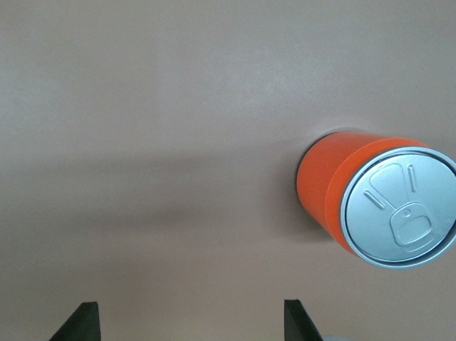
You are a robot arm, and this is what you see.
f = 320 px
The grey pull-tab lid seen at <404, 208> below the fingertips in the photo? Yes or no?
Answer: No.
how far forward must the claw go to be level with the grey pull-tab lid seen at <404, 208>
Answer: 237 mm or so.
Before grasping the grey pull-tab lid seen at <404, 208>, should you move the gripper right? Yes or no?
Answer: yes
